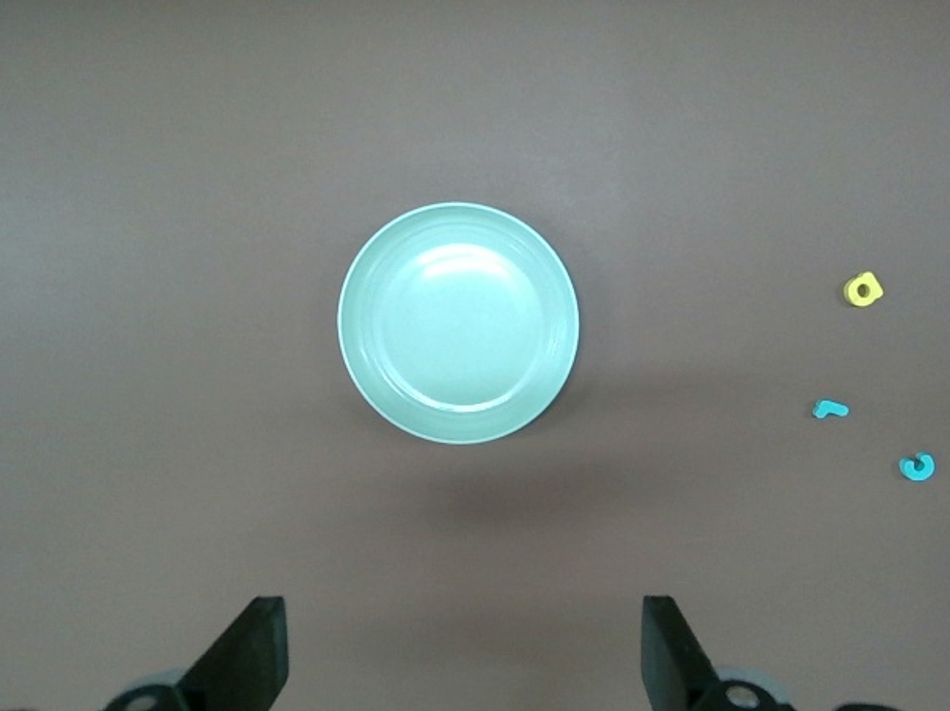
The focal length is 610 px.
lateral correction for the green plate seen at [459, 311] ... Left
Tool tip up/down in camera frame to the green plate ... Up
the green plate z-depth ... 51 centimetres
